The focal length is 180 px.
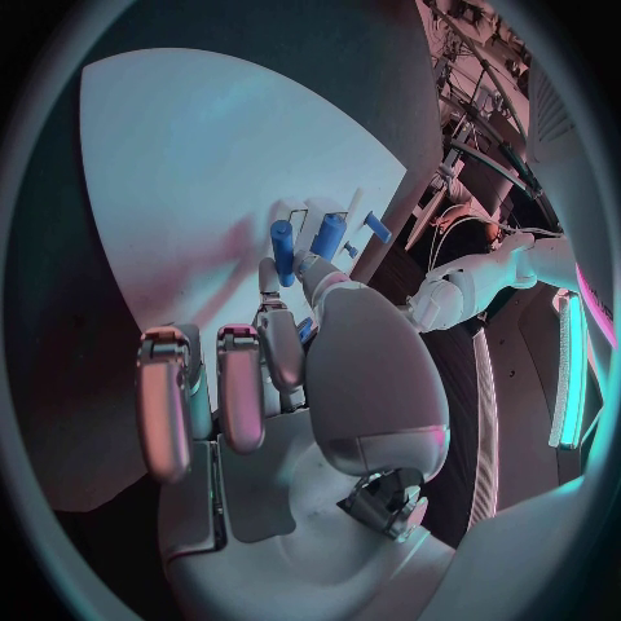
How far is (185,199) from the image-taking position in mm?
70

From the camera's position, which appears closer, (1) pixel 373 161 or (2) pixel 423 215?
(1) pixel 373 161

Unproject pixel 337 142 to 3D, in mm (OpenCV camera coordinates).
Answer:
(25, -110, 117)

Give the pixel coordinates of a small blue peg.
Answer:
(282, 250)

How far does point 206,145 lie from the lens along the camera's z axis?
6.1 cm

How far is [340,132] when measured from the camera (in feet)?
0.366

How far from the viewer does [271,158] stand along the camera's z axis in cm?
9.1

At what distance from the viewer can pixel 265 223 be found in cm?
12.4

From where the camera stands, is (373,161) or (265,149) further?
(373,161)

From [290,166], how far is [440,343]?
206.4 centimetres

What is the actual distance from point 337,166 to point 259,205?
80mm

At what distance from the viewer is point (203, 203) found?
79 millimetres

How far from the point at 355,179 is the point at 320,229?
74mm

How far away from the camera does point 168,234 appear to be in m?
0.073

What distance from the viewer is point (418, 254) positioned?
78.10 inches

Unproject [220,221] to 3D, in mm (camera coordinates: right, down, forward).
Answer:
(-53, -43, 95)

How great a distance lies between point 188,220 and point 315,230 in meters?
0.102

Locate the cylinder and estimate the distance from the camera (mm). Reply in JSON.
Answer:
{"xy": [327, 233], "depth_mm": 148}

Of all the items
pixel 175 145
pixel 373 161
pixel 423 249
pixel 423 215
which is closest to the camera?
pixel 175 145
